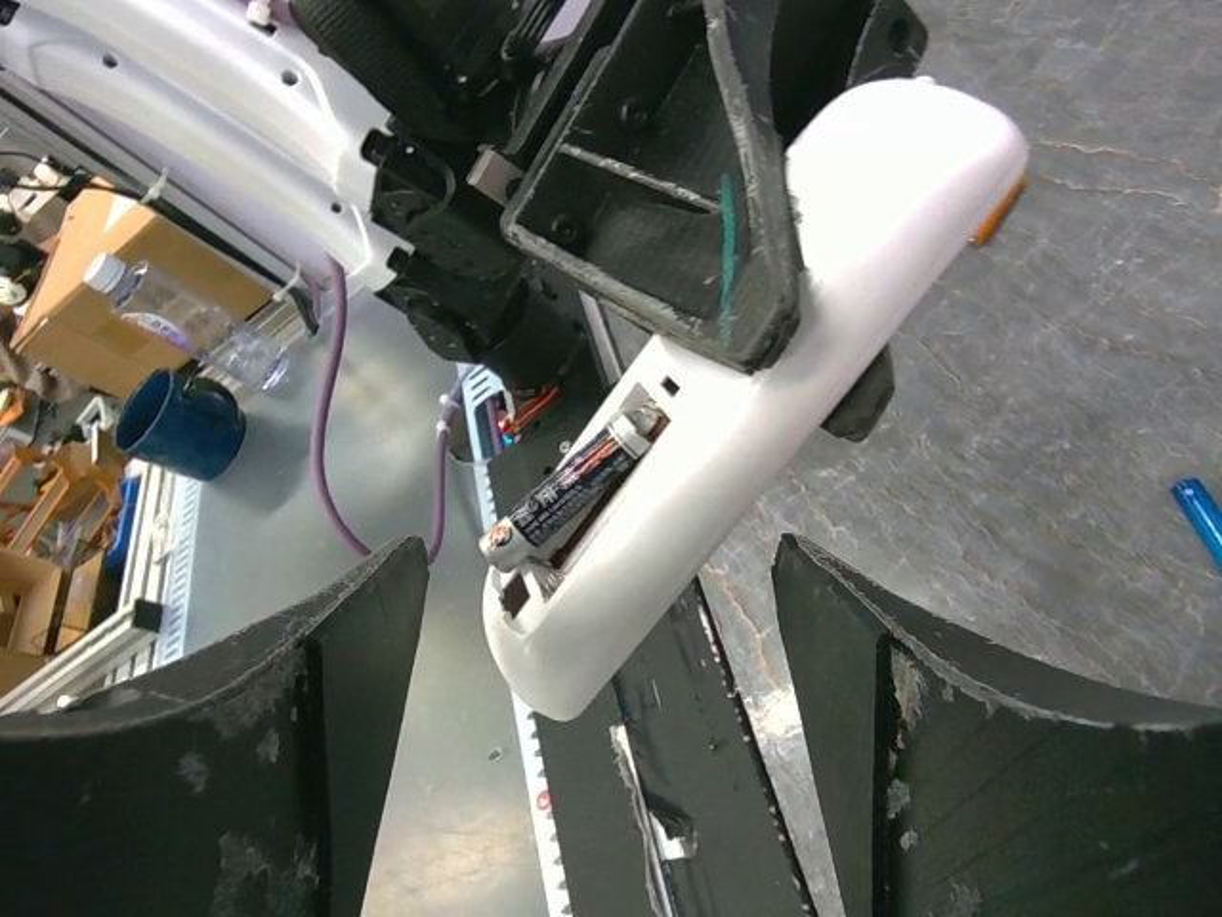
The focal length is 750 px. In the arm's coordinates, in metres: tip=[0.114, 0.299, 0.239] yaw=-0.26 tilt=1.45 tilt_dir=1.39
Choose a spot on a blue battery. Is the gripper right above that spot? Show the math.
Blue battery: at (1190, 491)
Going straight down, the gripper lands at: (596, 551)
Gap right in the picture ≈ 0.132 m
Gap up in the picture ≈ 0.072 m
Picture right, in the arm's axes = (cos(yaw), sin(yaw)) = (cos(-0.26), sin(-0.26)) = (0.966, -0.257)
Picture up, in the arm's axes = (-sin(yaw), cos(yaw)) = (0.257, 0.966)
Move = gap right × picture right + gap up × picture up = 0.132 × (0.966, -0.257) + 0.072 × (0.257, 0.966) = (0.146, 0.036) m
Goal = tip + move = (0.114, 0.299) + (0.146, 0.036) = (0.260, 0.335) m
Length of the move = √(0.146² + 0.036²) = 0.150 m
Lined up (within 0.02 m)? 0.150 ≥ 0.02, so no
